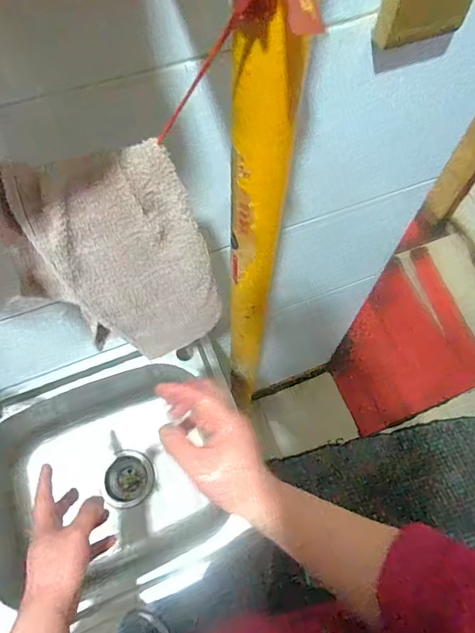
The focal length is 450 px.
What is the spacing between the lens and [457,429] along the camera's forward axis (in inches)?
61.44

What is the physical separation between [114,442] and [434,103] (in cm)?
82.3

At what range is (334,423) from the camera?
156.1 centimetres

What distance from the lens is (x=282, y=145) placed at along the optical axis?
0.327 meters

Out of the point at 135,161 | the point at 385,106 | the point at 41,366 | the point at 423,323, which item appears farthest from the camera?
the point at 423,323

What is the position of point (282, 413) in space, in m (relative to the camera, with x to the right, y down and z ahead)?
(0.155, 0.334, 1.549)

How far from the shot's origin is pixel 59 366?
0.793m

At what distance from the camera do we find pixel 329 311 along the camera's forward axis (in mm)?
1258

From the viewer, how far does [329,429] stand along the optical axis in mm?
1550

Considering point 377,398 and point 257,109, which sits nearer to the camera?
point 257,109

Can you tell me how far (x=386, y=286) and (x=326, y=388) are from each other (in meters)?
0.557

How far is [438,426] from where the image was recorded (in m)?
1.577

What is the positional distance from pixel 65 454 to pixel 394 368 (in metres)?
1.241

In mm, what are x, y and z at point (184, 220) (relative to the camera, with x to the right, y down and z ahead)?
(-39, -70, 329)

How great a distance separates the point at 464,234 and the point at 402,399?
2.462ft

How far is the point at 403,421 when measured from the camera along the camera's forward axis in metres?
1.588

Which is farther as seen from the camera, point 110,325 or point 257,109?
point 110,325

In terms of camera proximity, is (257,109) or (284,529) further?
(284,529)

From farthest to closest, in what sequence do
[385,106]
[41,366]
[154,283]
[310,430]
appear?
[310,430], [41,366], [385,106], [154,283]

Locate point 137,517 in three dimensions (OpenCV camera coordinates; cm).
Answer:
(-19.5, 39.4, 88.3)

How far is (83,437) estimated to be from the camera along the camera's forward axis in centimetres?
89.6

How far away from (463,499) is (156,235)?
162.2 centimetres

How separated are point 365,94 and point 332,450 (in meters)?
1.164
